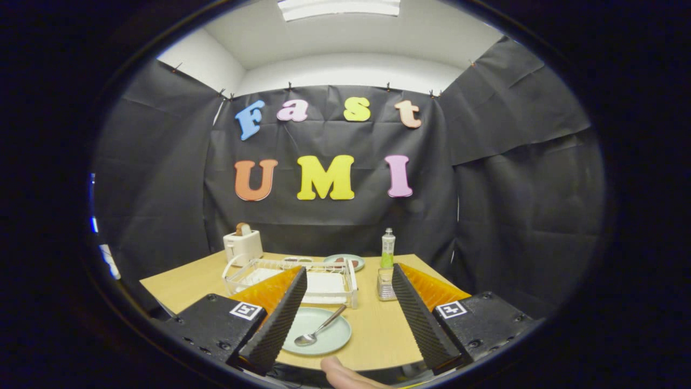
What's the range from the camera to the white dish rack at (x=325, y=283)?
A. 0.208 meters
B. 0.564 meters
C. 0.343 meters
B

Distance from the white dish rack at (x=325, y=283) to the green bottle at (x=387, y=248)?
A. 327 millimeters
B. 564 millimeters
A

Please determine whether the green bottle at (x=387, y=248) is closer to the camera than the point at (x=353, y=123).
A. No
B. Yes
B

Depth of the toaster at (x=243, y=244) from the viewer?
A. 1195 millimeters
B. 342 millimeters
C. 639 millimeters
C

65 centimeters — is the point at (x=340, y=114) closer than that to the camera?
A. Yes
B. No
B

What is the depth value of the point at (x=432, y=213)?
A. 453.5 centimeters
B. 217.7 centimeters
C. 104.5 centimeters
C

